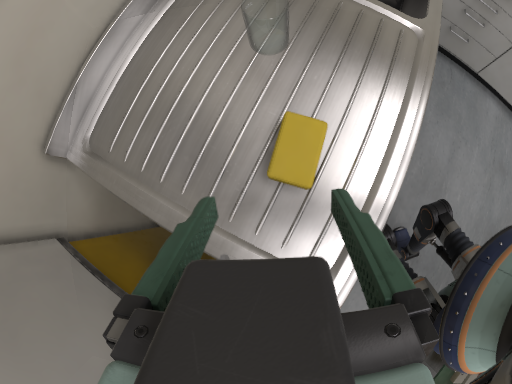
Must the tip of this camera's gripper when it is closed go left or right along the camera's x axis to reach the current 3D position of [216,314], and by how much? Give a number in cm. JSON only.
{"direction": "left", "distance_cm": 1.9}

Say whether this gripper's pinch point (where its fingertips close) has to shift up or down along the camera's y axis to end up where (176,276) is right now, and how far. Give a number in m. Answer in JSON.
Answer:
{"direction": "down", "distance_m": 0.028}

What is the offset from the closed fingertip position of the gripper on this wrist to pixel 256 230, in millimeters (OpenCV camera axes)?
(-11, 49, 190)

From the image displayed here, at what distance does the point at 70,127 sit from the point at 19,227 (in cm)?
25.3

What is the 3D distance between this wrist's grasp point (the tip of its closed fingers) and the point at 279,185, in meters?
0.190

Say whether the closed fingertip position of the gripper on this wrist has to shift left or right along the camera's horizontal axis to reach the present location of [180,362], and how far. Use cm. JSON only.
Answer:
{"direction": "left", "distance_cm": 2.3}

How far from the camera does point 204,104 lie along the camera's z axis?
0.379m

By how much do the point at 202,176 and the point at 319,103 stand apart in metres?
0.218

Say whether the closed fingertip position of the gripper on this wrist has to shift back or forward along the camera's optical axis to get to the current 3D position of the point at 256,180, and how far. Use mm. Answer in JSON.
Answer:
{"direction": "forward", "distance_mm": 195}

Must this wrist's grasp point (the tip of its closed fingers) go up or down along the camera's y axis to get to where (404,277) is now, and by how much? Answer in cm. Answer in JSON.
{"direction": "down", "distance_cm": 2.4}

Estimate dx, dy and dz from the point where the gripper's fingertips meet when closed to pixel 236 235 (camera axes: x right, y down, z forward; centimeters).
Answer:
(-4.2, 5.8, 19.5)

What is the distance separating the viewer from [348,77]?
35.4cm

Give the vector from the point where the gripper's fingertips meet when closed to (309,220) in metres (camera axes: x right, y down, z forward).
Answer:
(0.067, 0.034, 0.183)

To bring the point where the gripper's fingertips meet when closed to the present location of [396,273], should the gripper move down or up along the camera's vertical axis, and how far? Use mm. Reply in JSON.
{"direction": "down", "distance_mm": 23}

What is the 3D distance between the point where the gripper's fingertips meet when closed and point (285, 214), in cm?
19.2

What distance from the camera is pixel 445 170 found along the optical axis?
3.735ft

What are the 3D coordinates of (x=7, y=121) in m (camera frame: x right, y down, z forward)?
(-0.430, -0.122, 0.246)

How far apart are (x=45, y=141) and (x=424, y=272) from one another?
1714 mm

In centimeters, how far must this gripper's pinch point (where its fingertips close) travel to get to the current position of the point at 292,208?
19.3

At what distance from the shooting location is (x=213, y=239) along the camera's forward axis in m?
0.360
